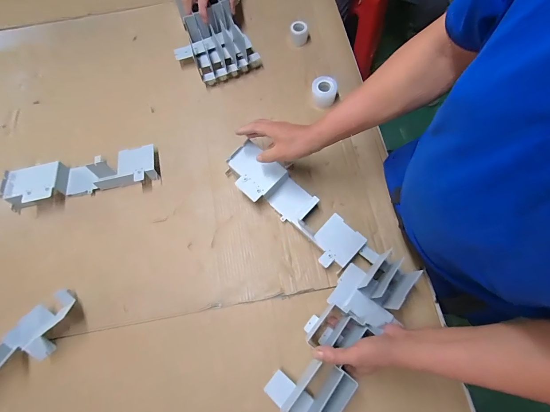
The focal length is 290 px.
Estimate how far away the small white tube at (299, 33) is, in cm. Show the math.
Endpoints: (299, 20), (299, 46)
Real span ≈ 6.7 cm
Span in pixels = 46 - 20 = 26 px
Depth = focal length × real span / span in pixels = 290 × 6.7 / 26 = 74.7 cm
